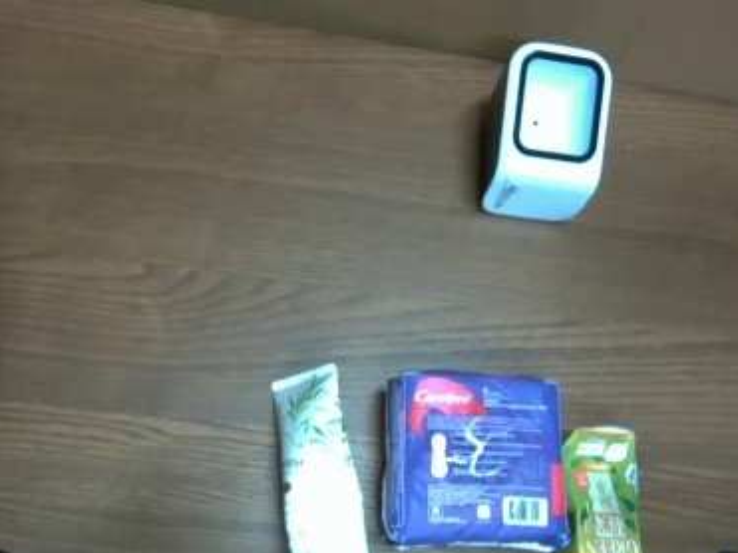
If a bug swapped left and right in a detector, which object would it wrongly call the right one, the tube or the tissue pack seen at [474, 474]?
The tube.
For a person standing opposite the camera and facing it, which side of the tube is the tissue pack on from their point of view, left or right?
Left.
